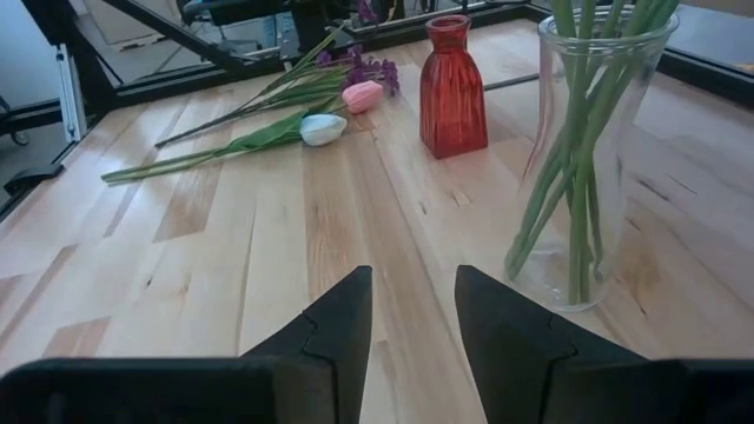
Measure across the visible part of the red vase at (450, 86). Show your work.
Real span ≈ 5.3 cm
Edge pixels: (421, 89), (482, 83)
Apparent span = √((482 - 421)² + (89 - 83)²) = 61 px
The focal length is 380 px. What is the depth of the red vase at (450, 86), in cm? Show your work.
Depth = focal length · real span / apparent span = 380 · 5.3 / 61 = 33.0 cm
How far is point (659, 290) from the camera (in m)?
0.212
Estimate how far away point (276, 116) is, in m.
0.492
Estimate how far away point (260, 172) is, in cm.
38.5
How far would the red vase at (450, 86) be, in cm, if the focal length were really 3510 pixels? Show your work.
Depth = focal length · real span / apparent span = 3510 · 5.3 / 61 = 305.0 cm
